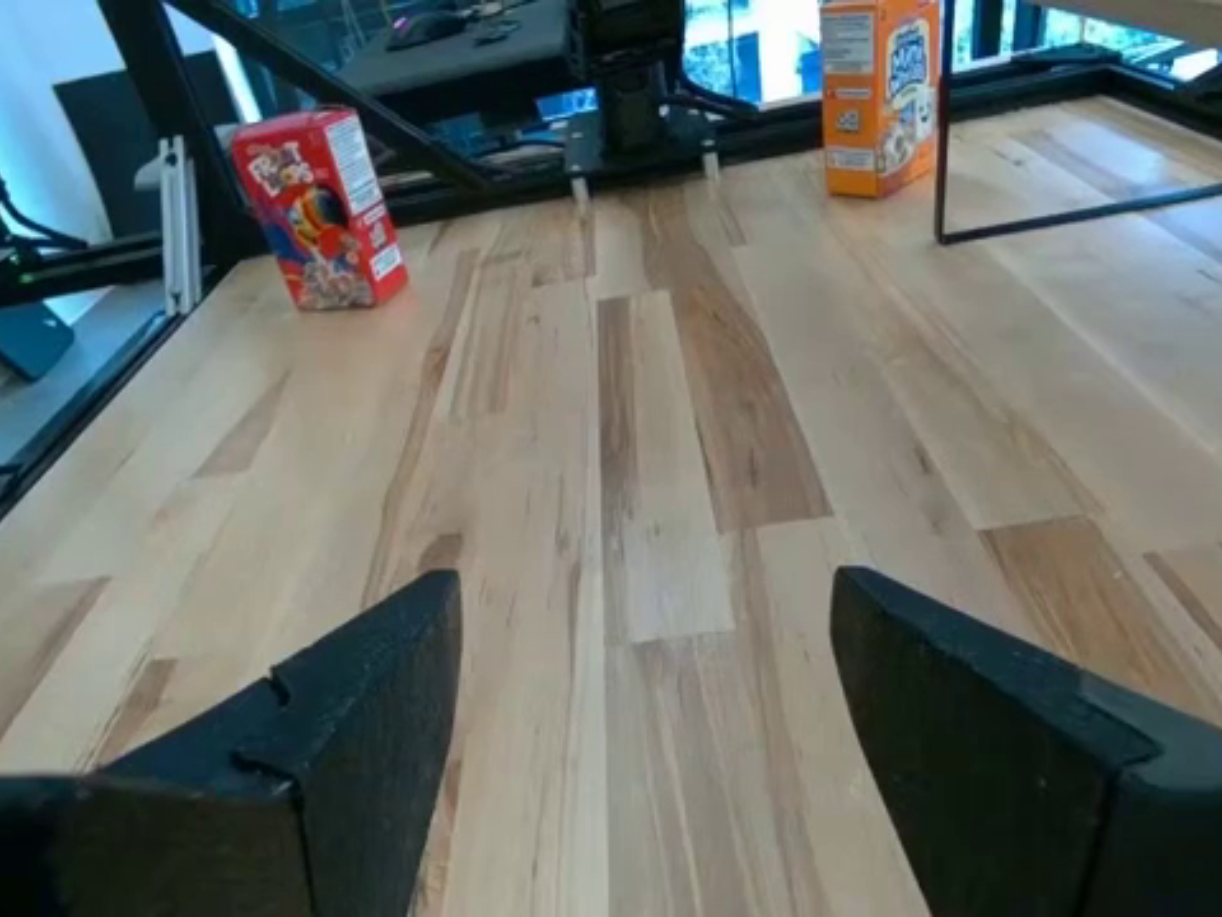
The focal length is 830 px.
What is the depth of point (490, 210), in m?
0.708
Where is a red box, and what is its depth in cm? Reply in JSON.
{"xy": [299, 151], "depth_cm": 52.0}
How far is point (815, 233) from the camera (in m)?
0.531
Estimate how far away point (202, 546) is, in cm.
37.4
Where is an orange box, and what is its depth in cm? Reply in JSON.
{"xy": [859, 49], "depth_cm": 51.0}
